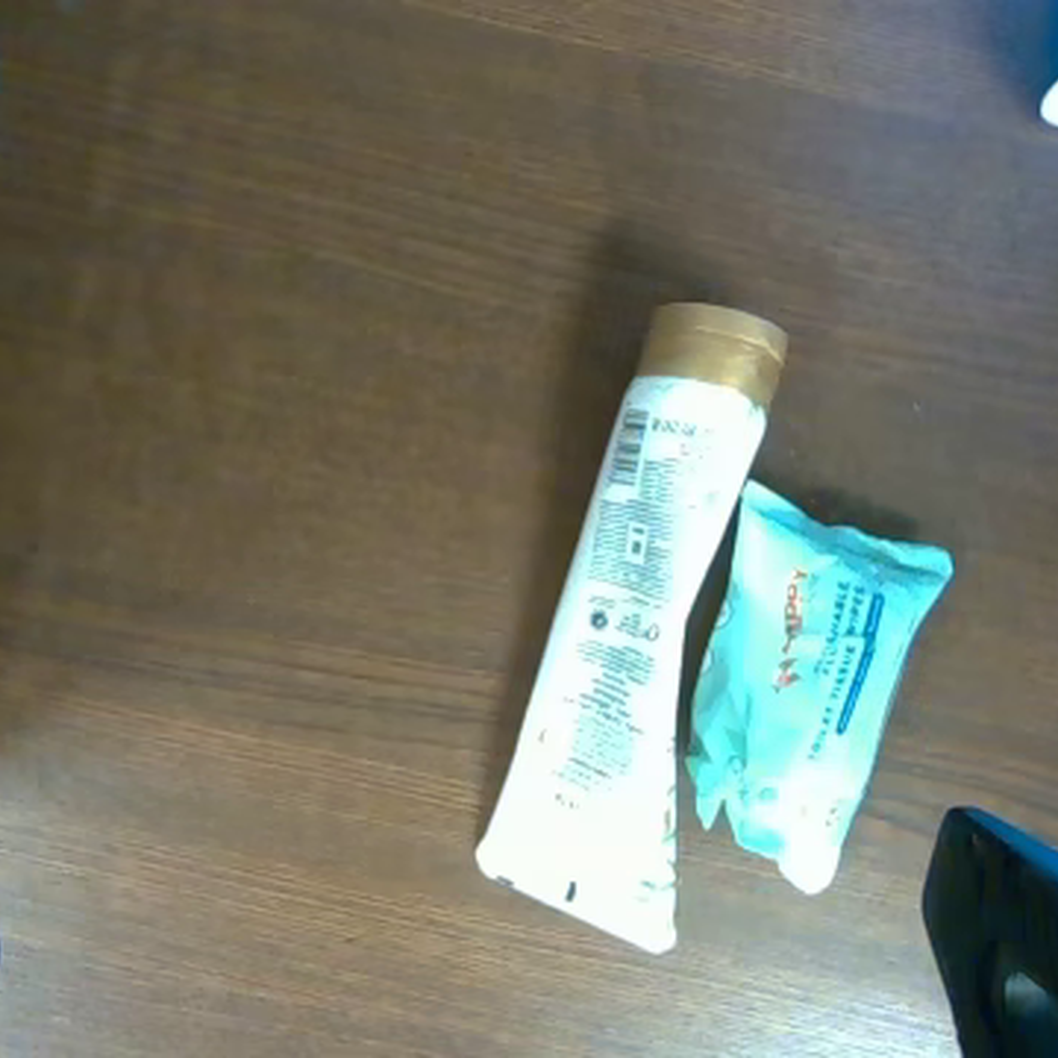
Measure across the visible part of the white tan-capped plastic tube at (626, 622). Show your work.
Actual size: about 21.0 cm
Opposite edges: (572, 912), (686, 306)
Apparent size = sqrt((686 - 572)^2 + (912 - 306)^2) = 617 px
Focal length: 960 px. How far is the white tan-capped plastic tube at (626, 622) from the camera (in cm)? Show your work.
Depth = focal length * actual size / apparent size = 960 * 21.0 / 617 = 32.7 cm
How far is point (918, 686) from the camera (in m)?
0.36
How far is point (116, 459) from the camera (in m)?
0.35
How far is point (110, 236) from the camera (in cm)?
35.5
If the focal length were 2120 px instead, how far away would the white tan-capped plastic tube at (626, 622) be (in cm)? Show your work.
Depth = focal length * actual size / apparent size = 2120 * 21.0 / 617 = 72.2 cm
